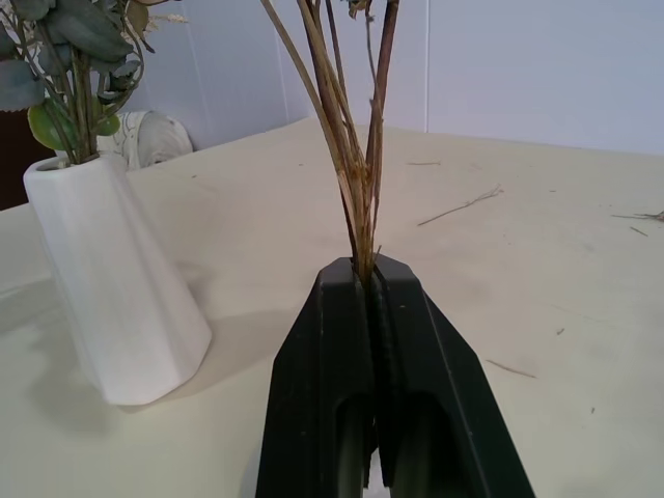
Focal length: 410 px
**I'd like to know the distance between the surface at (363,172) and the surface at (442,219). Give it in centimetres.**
34.7

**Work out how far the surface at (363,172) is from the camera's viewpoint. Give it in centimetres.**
8.4

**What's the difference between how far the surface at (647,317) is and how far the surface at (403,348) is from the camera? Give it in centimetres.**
19.7

